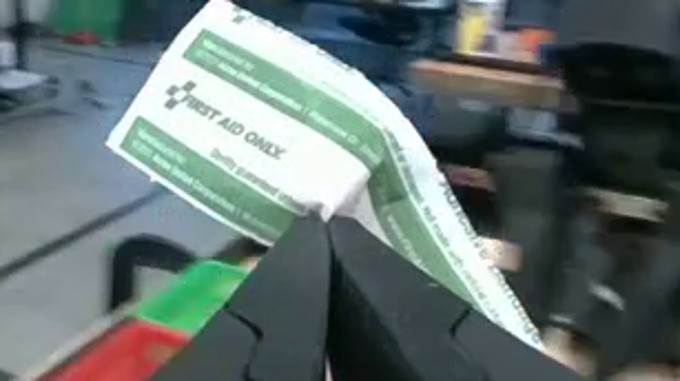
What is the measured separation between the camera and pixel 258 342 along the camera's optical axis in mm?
68

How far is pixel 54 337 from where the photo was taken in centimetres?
207.8

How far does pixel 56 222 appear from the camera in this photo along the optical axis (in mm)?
2797

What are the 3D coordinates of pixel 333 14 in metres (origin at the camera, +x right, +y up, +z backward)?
(-0.048, 1.077, -4.335)

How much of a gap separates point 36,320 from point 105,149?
5.377 ft

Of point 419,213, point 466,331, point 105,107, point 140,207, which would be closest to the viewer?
point 466,331

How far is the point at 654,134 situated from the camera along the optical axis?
282 millimetres

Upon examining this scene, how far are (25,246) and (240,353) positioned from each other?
2.765 m

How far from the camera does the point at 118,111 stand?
4.276 metres

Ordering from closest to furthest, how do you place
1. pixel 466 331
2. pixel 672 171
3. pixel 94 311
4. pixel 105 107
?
pixel 466 331 → pixel 672 171 → pixel 94 311 → pixel 105 107

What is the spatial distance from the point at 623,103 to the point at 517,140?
0.046 meters

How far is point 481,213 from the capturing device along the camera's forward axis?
356 mm

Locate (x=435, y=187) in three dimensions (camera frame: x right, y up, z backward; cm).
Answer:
(1.6, 0.1, -12.9)

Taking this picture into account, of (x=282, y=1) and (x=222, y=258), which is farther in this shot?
(x=282, y=1)

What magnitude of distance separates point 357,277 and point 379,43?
4.414 metres

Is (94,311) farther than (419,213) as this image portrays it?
Yes

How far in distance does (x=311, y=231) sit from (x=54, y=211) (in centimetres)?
302.5

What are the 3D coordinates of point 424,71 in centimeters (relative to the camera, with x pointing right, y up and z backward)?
(22.2, 32.3, -195.9)

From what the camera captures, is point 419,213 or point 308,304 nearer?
point 308,304

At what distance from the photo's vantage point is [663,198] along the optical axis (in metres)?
0.266

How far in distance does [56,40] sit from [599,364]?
5560mm

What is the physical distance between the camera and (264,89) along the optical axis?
12.3cm

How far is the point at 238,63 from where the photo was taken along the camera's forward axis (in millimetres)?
124
